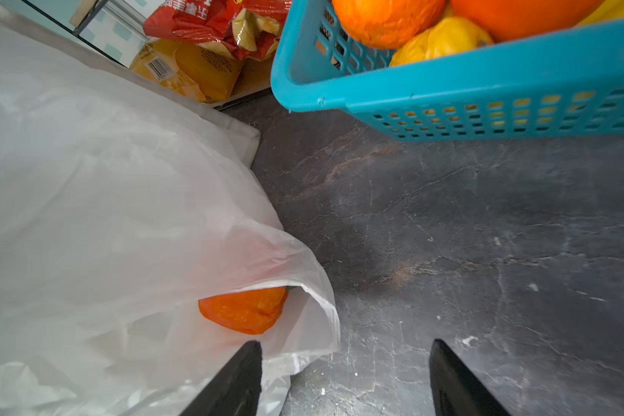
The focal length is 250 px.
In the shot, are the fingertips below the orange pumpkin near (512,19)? Yes.
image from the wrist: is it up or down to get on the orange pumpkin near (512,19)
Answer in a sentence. To point right at the orange pumpkin near (512,19), the image-frame shift for the gripper is up.
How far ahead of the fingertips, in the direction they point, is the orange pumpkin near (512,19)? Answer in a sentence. Along where the gripper points, the separation between its tips and the orange pumpkin near (512,19) is 8.4 cm.
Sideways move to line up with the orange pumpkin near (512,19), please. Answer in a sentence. The lateral shift required before the jaws line up with the orange pumpkin near (512,19) is 8.2 cm right.
